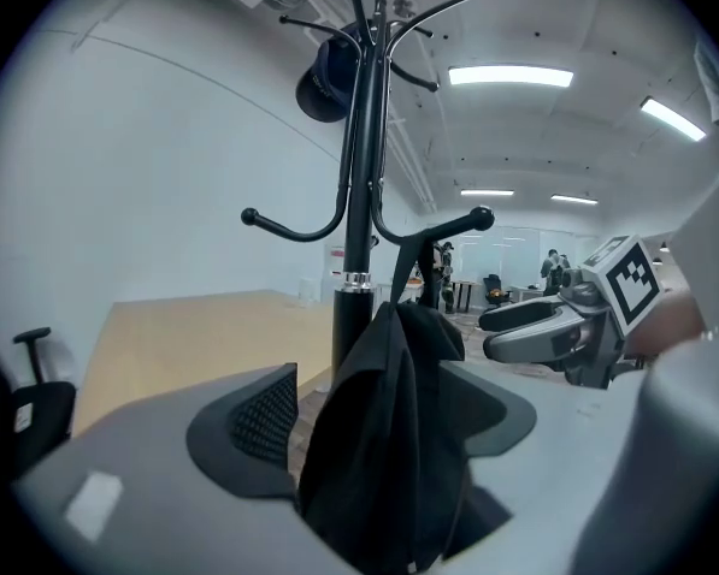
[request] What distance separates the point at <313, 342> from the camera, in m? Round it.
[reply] 0.55 m
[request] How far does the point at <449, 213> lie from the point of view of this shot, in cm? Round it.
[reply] 425 cm
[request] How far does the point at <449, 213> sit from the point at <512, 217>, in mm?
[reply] 1608 mm
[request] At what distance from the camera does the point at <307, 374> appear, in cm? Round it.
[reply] 38 cm
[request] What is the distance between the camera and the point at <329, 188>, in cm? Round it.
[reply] 170 cm
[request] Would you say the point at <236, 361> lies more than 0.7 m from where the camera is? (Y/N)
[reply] N
